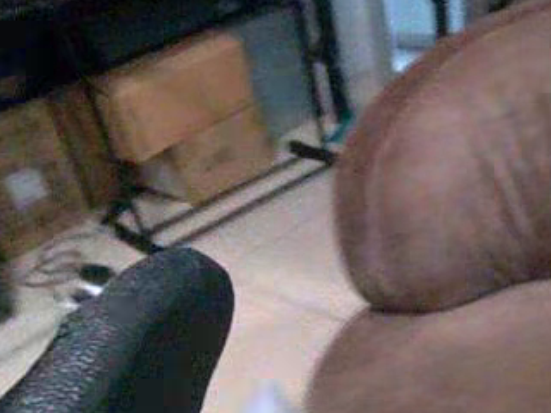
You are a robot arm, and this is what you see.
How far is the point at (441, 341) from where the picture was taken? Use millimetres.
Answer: 786 mm
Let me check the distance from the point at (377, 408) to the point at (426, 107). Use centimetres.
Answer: 35.7 cm
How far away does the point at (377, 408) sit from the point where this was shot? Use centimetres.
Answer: 71.7 cm
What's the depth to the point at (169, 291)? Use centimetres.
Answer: 8.6 cm
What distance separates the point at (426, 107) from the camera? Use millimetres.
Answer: 829 mm
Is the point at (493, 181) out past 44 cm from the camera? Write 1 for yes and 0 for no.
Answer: 1
